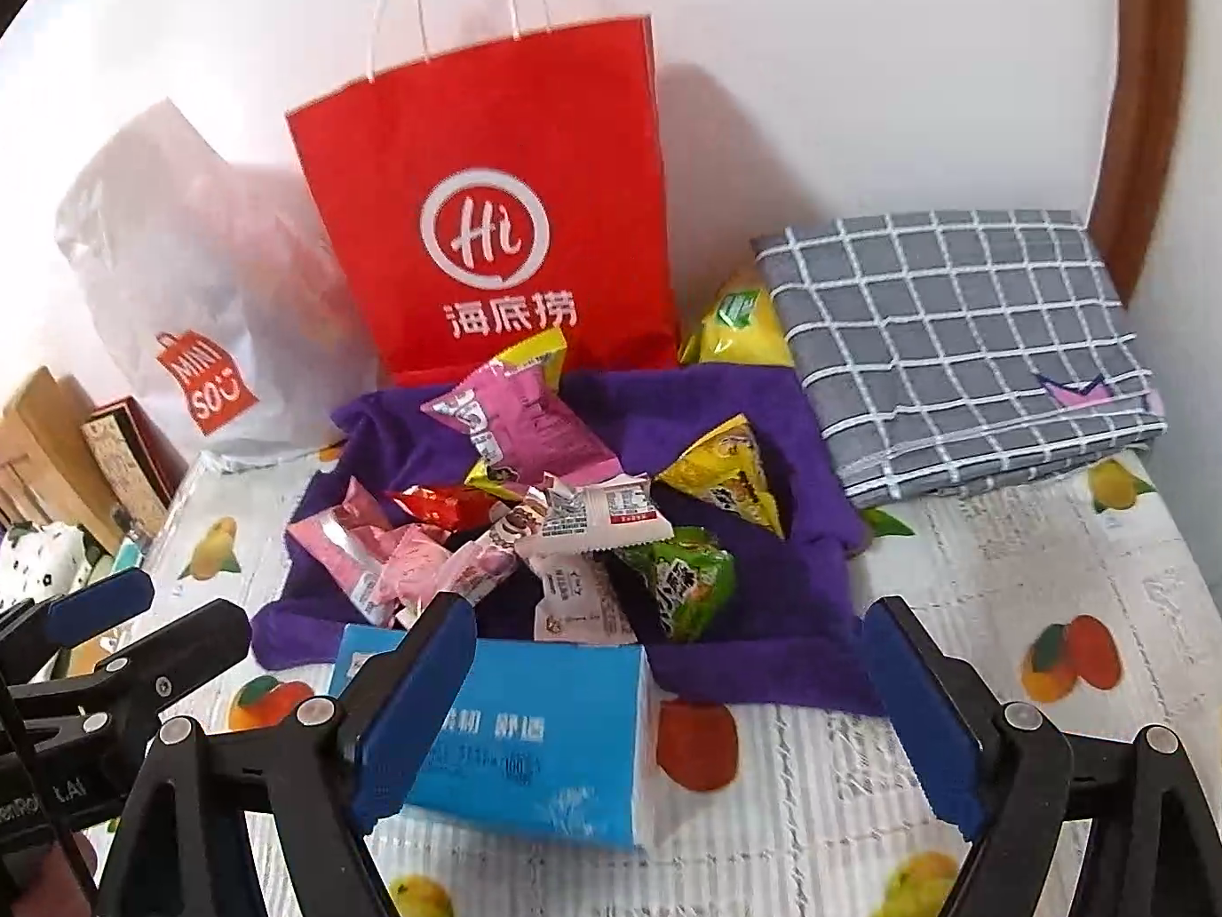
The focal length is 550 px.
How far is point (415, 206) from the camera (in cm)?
28.7
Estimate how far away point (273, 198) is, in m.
0.37
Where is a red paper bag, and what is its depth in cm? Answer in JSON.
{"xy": [488, 187], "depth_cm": 28.4}
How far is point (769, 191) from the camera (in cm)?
42.3
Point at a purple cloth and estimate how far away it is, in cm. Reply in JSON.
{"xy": [784, 640], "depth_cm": 24.3}
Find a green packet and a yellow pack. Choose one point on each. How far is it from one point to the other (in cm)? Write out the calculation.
Green packet: at (691, 576), depth ≈ 25.4 cm
Yellow pack: at (720, 471), depth ≈ 29.8 cm
Offset across the image ≈ 5.1 cm
Depth offset = 29.8 − 25.4 = 4.4 cm
Total distance = √(offset across the image² + depth offset²) = √(5.1² + 4.4²) = 6.7 cm
